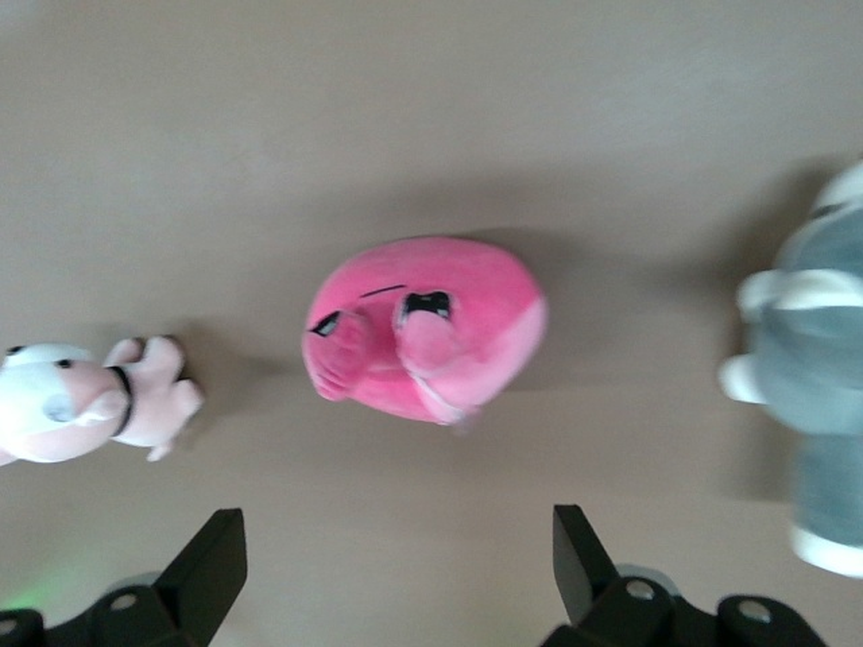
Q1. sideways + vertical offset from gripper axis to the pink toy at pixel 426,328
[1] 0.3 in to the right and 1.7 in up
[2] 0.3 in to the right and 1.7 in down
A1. 1

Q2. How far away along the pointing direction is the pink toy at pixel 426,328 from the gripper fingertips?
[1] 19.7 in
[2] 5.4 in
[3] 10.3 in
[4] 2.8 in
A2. 2

